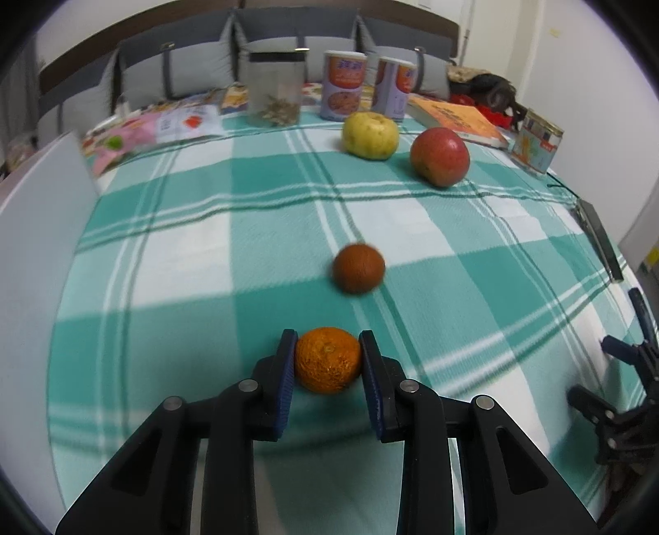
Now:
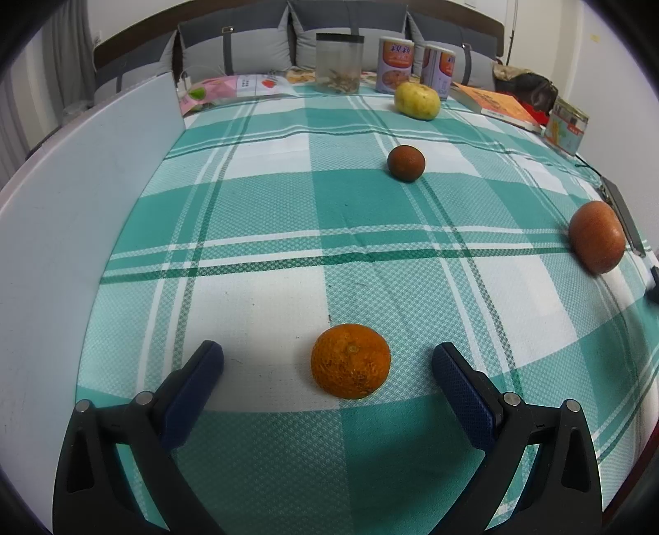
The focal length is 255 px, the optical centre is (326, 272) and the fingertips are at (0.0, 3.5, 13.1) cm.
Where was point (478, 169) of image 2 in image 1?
[450, 240]
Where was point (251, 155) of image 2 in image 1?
[160, 258]
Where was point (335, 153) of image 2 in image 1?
[262, 251]
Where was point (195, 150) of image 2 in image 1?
[105, 241]
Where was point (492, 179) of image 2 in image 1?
[467, 252]
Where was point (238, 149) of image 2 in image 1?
[148, 243]
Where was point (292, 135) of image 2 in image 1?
[211, 215]
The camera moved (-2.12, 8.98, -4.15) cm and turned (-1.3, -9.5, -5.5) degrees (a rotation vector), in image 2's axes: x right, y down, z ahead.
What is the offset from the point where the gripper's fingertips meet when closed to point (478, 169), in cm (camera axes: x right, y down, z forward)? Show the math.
Match in image 1: (450, 240)
Lens distortion: too large to triangulate
Depth ≈ 22.1 cm
Right of the camera ≈ 16.3 cm
Down from the camera ≈ -11.0 cm
Offset = (right, down, depth) − fingertips = (16.3, -11.0, 22.1) − (0.0, 3.5, 13.1) = (16.3, -14.5, 9.0) cm
Between the fingers? no
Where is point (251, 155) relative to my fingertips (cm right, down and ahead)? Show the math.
Match in image 1: (160, 258)
Lens distortion: too large to triangulate
Depth ≈ 22.3 cm
Right of the camera ≈ -7.4 cm
Down from the camera ≈ -11.5 cm
Offset = (right, down, depth) − fingertips = (-7.4, -11.5, 22.3) − (0.0, 3.5, 13.1) = (-7.4, -15.0, 9.2) cm
Between the fingers? no
